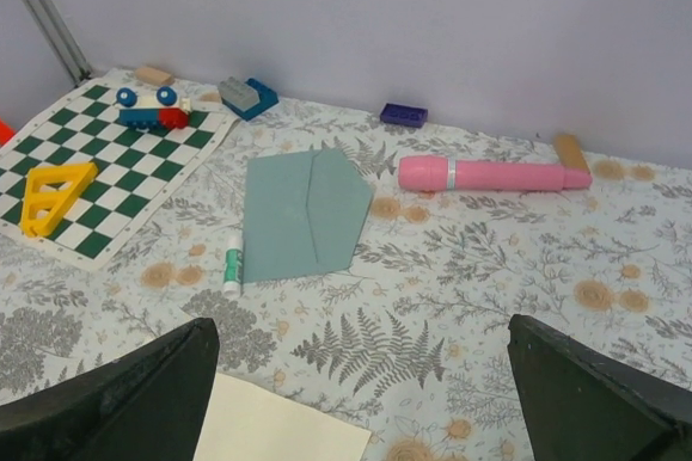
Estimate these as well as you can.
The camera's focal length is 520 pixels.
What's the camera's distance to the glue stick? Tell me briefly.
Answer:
627 mm or so.
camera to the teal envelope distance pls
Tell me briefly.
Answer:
677 mm, roughly.
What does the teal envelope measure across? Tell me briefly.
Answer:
157 mm, roughly.
